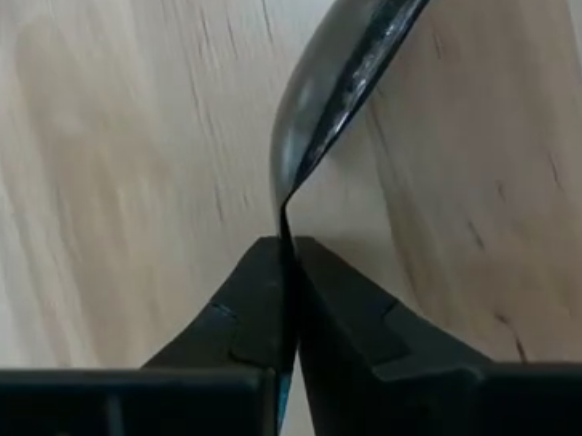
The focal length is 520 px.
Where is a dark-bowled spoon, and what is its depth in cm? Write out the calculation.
Location: (367, 32)
Edges: (324, 19), (391, 60)
Size in the image = √((391 - 324)² + (60 - 19)²) = 79 px
True size ≈ 1.4 cm
Depth = focal length · true size / size in the image = 520 · 1.4 / 79 = 9.2 cm
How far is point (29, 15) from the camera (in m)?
0.116
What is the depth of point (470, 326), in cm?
11.1
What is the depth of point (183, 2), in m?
0.113
